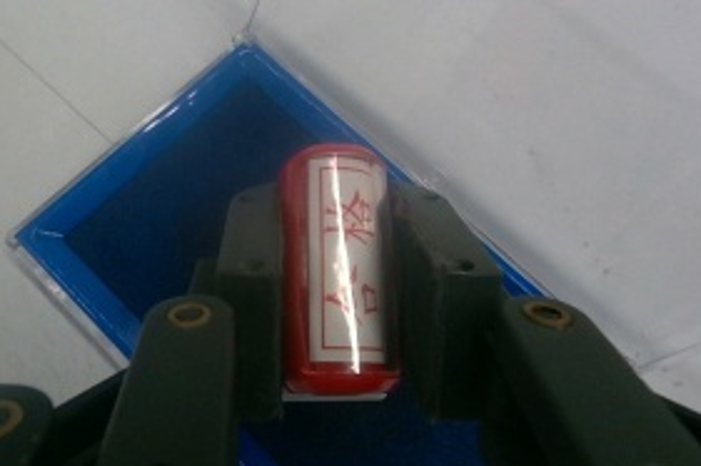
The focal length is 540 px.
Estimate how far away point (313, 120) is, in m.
0.149
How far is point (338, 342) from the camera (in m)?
0.088
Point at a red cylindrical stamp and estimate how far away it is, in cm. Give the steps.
Position in the image: (340, 317)
Edges: (335, 145), (342, 394)
Size in pixels = √((342 − 335)² + (394 − 145)²) = 249 px
Real size ≈ 4.5 cm
Distance from the camera = focal length × real size ÷ size in pixels = 540 × 4.5 ÷ 249 = 9.8 cm
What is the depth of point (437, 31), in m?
0.180
